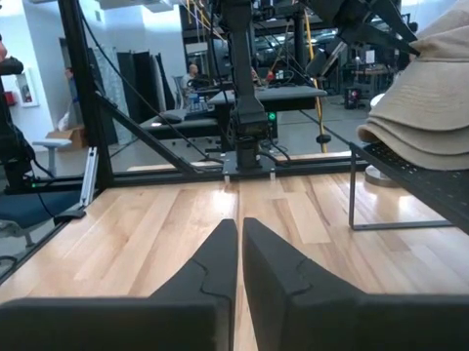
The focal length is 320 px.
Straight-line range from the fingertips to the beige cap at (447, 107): 330 mm.
